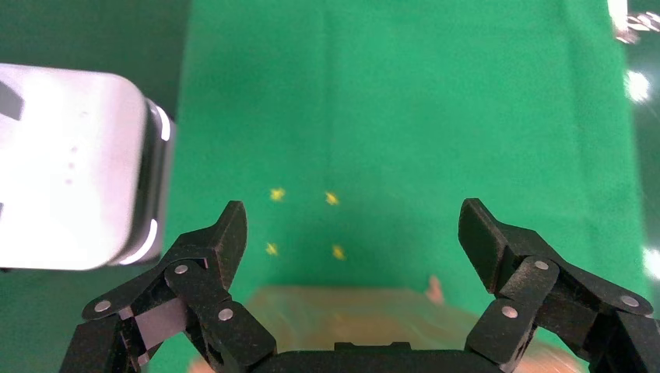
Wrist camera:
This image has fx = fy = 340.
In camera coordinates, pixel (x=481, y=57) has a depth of 15.5 inches.
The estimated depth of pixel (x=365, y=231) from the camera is 14.8 inches.
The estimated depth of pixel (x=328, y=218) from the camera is 14.9 inches.
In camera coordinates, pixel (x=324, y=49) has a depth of 15.5 inches.
